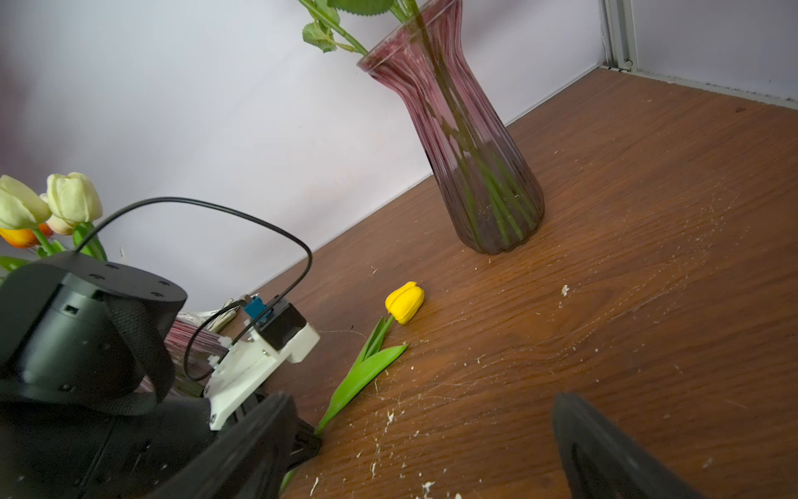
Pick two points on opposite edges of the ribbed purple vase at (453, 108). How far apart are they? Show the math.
True size ≈ 21.3 cm
Edges: (403, 22), (529, 237)
Size in the image = sqrt((529 - 403)^2 + (237 - 22)^2) = 249 px
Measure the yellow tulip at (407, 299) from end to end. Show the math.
True size ≈ 4.4 cm
Edges: (392, 315), (420, 287)
Size in the image = sqrt((420 - 392)^2 + (315 - 287)^2) = 40 px
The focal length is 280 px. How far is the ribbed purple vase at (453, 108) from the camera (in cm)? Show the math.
Depth = focal length * true size / size in the image = 280 * 21.3 / 249 = 24.0 cm
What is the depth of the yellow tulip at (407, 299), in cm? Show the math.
Depth = focal length * true size / size in the image = 280 * 4.4 / 40 = 30.8 cm
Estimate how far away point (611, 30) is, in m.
0.429
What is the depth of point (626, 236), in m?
0.244
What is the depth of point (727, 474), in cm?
13.4
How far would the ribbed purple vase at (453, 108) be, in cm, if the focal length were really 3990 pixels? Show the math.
Depth = focal length * true size / size in the image = 3990 * 21.3 / 249 = 341.3 cm
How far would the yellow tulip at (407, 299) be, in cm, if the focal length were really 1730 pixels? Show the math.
Depth = focal length * true size / size in the image = 1730 * 4.4 / 40 = 190.3 cm
